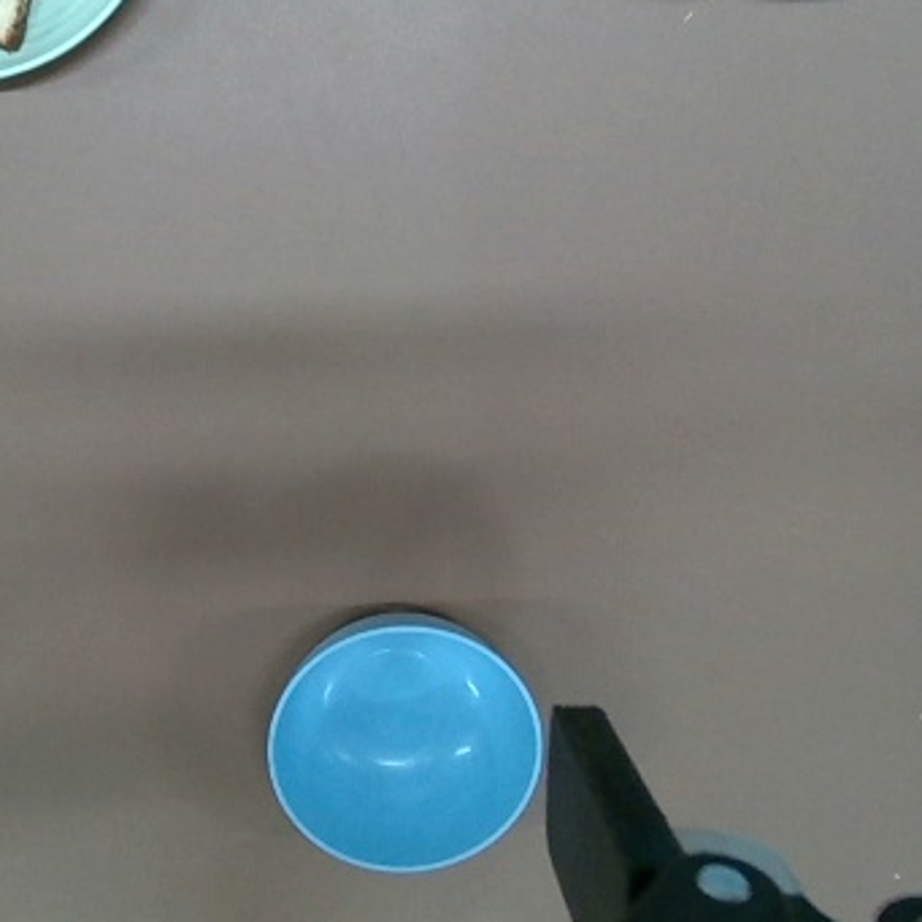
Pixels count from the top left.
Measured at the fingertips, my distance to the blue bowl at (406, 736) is 42.6 centimetres.
